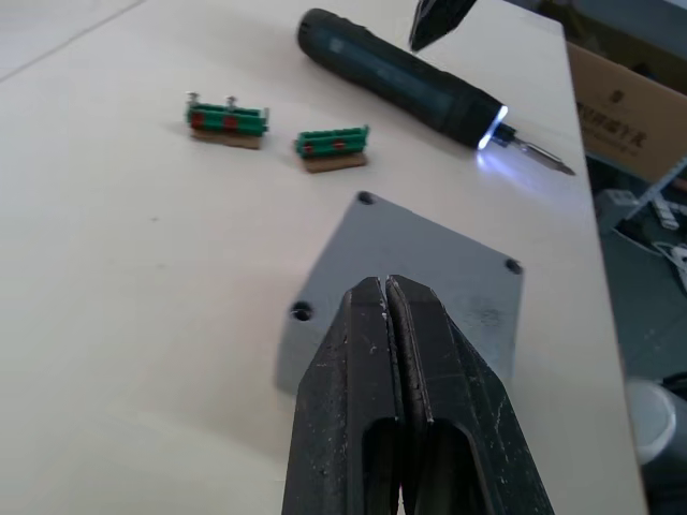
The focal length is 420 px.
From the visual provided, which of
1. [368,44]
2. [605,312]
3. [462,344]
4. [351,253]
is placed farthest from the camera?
[368,44]

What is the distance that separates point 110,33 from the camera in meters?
0.305

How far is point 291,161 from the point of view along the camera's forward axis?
266mm

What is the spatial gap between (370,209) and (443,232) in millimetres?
31

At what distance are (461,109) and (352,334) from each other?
274mm

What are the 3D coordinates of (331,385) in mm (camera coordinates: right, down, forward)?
(-2, 20, 65)

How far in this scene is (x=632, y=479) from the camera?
7.94 inches

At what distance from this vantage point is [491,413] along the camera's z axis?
6.1 centimetres

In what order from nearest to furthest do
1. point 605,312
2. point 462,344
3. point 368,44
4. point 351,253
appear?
point 462,344 < point 351,253 < point 605,312 < point 368,44

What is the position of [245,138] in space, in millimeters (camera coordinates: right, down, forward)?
(-62, -74, 265)

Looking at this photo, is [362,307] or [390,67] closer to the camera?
[362,307]

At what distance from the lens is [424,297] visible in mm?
78

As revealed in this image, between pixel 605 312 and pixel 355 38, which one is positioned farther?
pixel 355 38

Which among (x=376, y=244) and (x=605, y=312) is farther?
(x=605, y=312)

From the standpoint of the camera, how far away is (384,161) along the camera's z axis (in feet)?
0.954

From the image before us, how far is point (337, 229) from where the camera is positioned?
0.165 meters

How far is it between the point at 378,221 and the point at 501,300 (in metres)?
0.057

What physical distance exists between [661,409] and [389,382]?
1.237 feet

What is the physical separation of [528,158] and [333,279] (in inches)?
10.31

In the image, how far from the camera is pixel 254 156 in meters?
0.262

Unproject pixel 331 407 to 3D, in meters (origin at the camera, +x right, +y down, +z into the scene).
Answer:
(-0.002, 0.022, 0.062)

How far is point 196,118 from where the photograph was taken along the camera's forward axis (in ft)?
0.827

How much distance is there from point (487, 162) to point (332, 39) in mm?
149
